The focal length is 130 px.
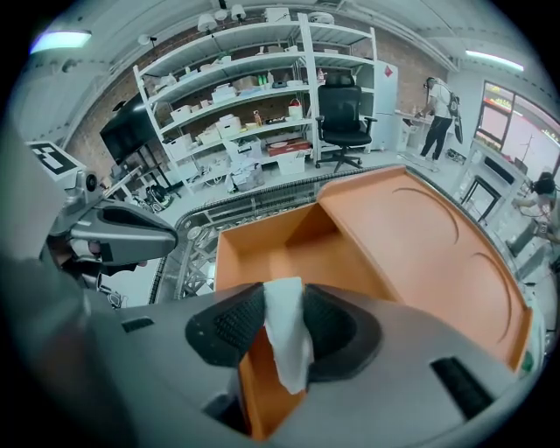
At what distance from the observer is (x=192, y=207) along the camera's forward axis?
157.2cm

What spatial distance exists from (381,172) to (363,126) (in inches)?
94.15

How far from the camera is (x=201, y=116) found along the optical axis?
4.978 ft

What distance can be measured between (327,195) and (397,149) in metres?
3.091

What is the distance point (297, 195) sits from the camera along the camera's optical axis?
0.273 metres

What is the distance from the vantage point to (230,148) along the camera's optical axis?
1.413 metres

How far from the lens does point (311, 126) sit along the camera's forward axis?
1.803m

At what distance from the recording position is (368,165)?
1.577 meters

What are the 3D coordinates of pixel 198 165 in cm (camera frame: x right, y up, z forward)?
(-152.8, 94.0, 198.7)

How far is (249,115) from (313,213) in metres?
2.313

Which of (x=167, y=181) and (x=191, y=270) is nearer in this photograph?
(x=191, y=270)

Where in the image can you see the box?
(288,255)

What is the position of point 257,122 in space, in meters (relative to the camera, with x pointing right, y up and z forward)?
(-0.345, 1.213, 1.431)

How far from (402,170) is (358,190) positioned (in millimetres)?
83

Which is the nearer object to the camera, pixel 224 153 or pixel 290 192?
pixel 290 192

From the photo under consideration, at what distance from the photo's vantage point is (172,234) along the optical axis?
0.118 metres

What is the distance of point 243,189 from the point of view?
5.024 ft

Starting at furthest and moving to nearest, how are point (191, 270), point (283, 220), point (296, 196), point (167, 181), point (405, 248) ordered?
point (167, 181)
point (296, 196)
point (191, 270)
point (283, 220)
point (405, 248)
